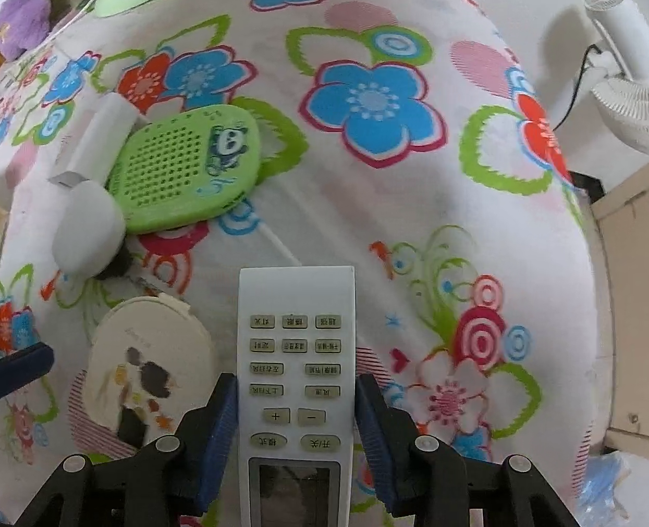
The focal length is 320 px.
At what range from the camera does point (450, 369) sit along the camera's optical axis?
0.13 m

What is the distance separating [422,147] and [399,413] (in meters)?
0.13

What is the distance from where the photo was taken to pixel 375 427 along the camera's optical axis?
0.08m

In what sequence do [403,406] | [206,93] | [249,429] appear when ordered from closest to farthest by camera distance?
[249,429]
[403,406]
[206,93]

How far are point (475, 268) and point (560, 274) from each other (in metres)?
0.06

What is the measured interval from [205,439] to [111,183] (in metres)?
0.15

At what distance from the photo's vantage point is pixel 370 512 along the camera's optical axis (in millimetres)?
112

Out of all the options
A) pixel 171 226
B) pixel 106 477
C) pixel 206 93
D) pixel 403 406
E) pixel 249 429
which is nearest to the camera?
pixel 106 477

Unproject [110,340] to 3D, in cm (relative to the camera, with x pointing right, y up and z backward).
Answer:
(-10.4, -3.5, -12.8)

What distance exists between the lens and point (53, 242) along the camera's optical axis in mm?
127

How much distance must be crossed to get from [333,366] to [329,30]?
21.8 centimetres

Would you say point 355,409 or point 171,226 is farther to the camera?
point 171,226

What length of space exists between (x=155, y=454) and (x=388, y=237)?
0.406ft

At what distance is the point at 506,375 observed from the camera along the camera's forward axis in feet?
0.41

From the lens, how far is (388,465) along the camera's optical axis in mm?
67

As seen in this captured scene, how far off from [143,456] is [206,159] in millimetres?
136

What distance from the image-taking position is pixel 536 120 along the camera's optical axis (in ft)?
0.54

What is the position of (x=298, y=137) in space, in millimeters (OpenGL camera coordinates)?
(-13, 66, -159)

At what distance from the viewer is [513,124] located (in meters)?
0.16

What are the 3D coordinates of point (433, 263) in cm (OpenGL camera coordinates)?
(5.0, 0.1, -14.0)

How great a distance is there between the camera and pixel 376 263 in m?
0.14

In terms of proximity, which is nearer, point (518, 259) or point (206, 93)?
point (518, 259)

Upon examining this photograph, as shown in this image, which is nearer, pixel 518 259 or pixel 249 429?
pixel 249 429
